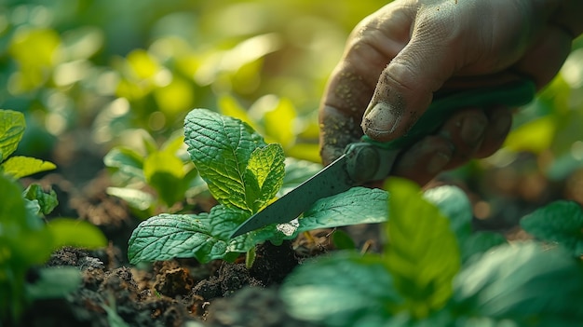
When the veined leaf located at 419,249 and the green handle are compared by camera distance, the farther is the green handle.
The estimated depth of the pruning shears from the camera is 524 millimetres.
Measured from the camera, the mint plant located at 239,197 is 472 millimetres away.
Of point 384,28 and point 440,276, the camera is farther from point 384,28.
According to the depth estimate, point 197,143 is 468 millimetres from the camera.
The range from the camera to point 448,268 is 381 millimetres.
